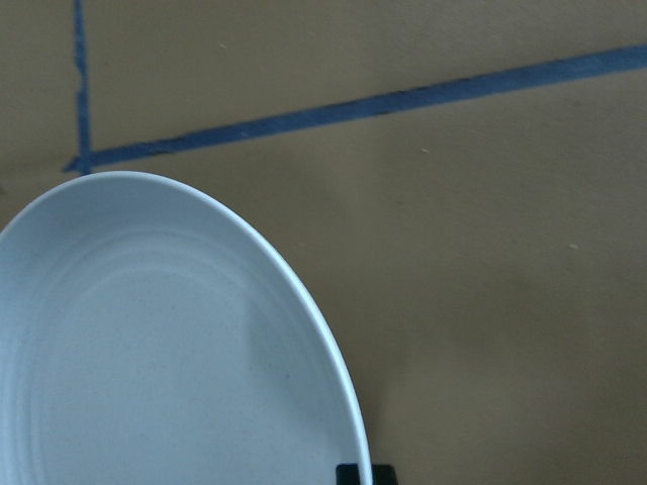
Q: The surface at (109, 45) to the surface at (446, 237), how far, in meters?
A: 0.272 meters
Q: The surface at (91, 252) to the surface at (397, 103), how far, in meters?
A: 0.170 meters
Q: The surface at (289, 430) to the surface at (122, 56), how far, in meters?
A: 0.284 meters
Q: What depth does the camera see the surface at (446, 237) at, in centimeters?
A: 24.2 centimeters
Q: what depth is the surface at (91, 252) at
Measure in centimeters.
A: 20.9 centimeters
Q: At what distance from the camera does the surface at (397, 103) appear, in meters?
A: 0.254 meters
